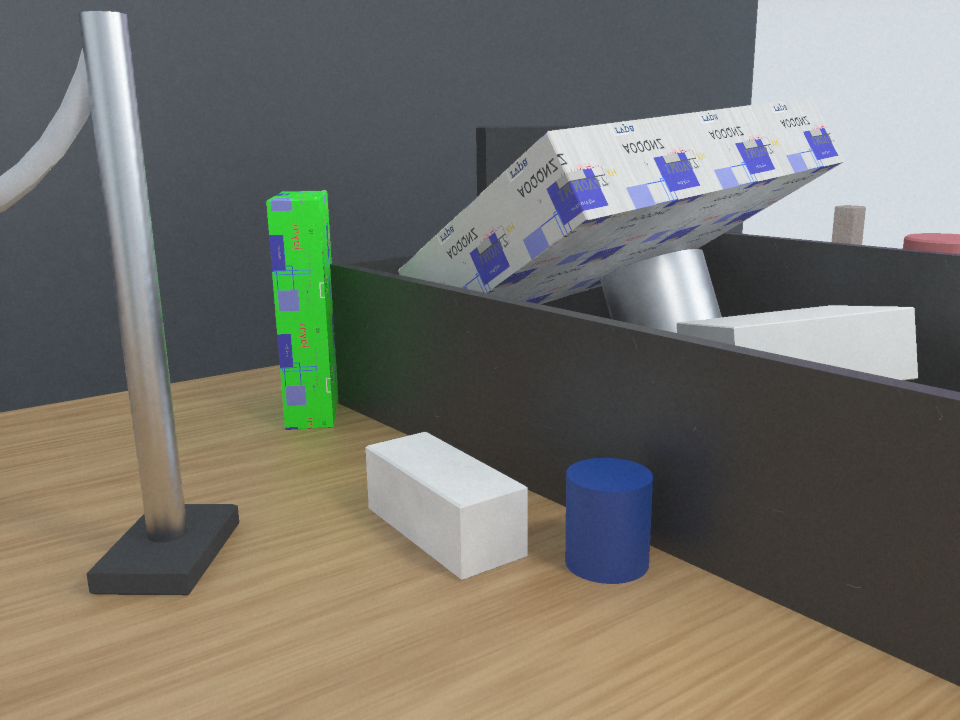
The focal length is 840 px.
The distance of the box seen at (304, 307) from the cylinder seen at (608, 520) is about 31.3 cm.
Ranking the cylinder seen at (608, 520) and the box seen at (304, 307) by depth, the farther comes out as the box.
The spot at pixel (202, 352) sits 342.5 cm from the camera.
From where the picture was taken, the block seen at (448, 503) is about 42.8 cm away.
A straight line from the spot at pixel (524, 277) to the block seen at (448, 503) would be 20.7 cm long.
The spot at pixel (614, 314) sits 72.1 cm from the camera.
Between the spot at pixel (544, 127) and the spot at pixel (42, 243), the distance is 188.6 cm.
